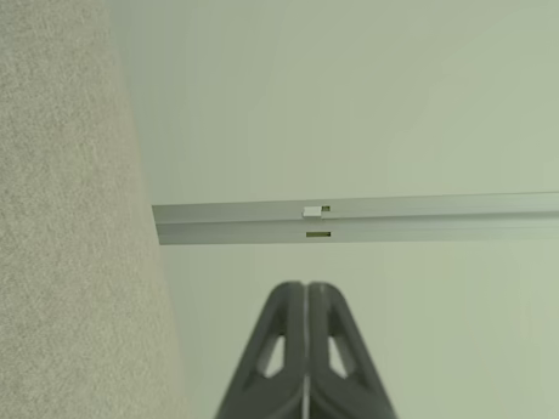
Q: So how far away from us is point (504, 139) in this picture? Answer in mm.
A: 732 mm
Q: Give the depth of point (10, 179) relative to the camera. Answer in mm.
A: 264 mm
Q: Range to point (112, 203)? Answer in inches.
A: 15.0 in
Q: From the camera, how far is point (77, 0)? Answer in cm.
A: 35.2 cm
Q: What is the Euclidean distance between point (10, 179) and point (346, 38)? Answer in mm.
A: 523 mm
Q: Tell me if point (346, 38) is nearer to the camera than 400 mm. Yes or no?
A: no
